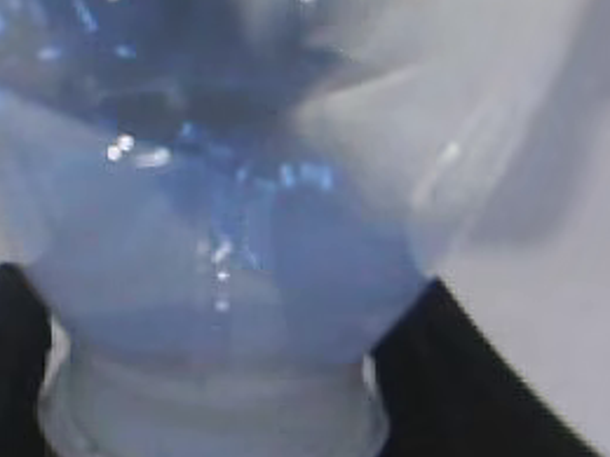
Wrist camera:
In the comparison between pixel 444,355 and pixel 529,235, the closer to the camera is pixel 444,355.
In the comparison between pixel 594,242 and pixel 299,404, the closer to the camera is pixel 299,404.
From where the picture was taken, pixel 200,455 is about 0.092 m away.
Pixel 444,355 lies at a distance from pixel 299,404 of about 0.013 m.
